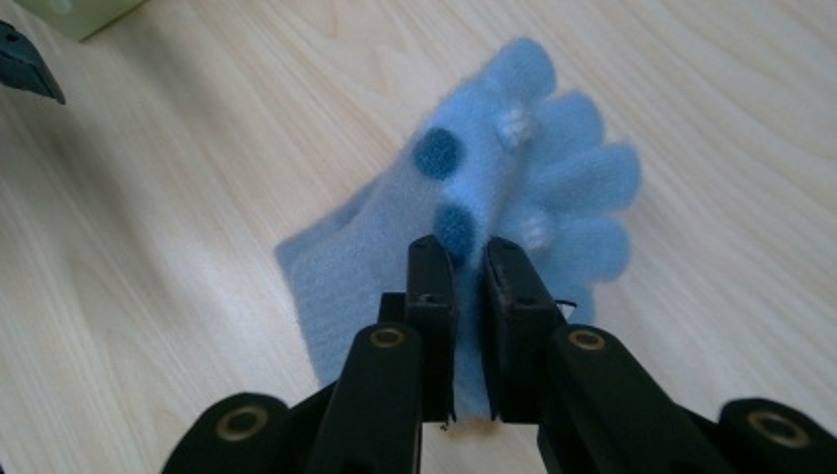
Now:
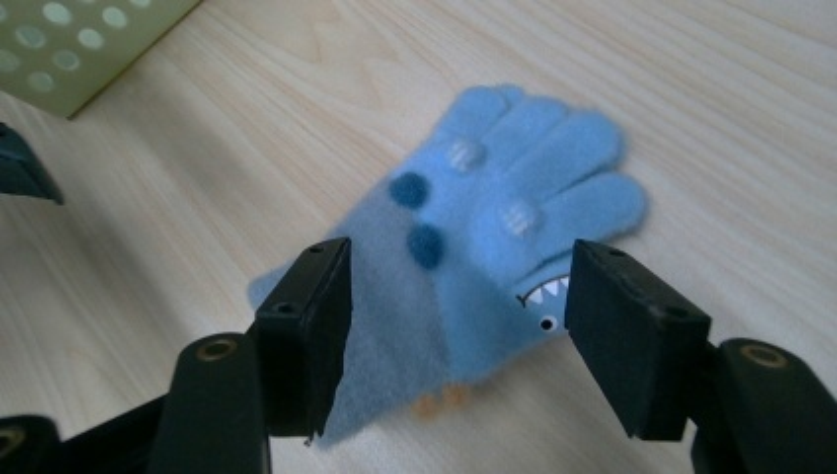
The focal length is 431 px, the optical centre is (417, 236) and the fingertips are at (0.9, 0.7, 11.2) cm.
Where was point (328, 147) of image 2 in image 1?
[333, 120]
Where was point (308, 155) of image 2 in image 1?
[314, 124]
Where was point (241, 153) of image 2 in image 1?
[252, 110]
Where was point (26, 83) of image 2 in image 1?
[44, 2]
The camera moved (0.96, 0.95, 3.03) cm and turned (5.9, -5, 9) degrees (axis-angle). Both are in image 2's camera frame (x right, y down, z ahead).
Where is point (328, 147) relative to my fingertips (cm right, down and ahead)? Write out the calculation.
Same point in image 1: (333, 120)
Lens distortion: small
Corrected for the turn = (333, 120) rotated by (-5.9, 5, -9) degrees = (360, 179)
Shift in x = 360 − 328 = 32 px
Pixels from centre = 360 − 417 = -57 px
Depth = (focal length × move right − pixels from centre × move ahead) / shift = (431 × 0.96 − (-57) × 3.03) / 32 = (413.76 − (-172.71)) / 32 = 586.47 / 32 = 18.3 cm
Right of the camera = (x − centre x) × depth / focal length = (328 − 417) × 18.3 / 431 = -3.8 cm
Down from the camera = (y − centre y) × depth / focal length = (147 − 236) × 18.3 / 431 = -3.8 cm
From the fingertips = (right, down, depth) − fingertips = (-3.8, -3.8, 18.3) − (0.9, 0.7, 11.2) = (-4.7, -4.5, 7.1) cm
Between the fingers? no
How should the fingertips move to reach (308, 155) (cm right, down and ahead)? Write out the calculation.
Same point in image 1: (314, 124)
Lens distortion: small
Corrected for the turn = (314, 124) rotated by (-5.9, 5, -9) degrees = (342, 186)
Shift in x = 342 − 308 = 34 px
Pixels from centre = 342 − 417 = -75 px
Depth = (focal length × move right − pixels from centre × move ahead) / shift = (431 × 0.96 − (-75) × 3.03) / 34 = (413.76 − (-227.25)) / 34 = 641.01 / 34 = 18.9 cm
Right of the camera = (x − centre x) × depth / focal length = (308 − 417) × 18.9 / 431 = -4.8 cm
Down from the camera = (y − centre y) × depth / focal length = (155 − 236) × 18.9 / 431 = -3.6 cm
From the fingertips = (right, down, depth) − fingertips = (-4.8, -3.6, 18.9) − (0.9, 0.7, 11.2) = (-5.7, -4.3, 7.7) cm
Between the fingers? no
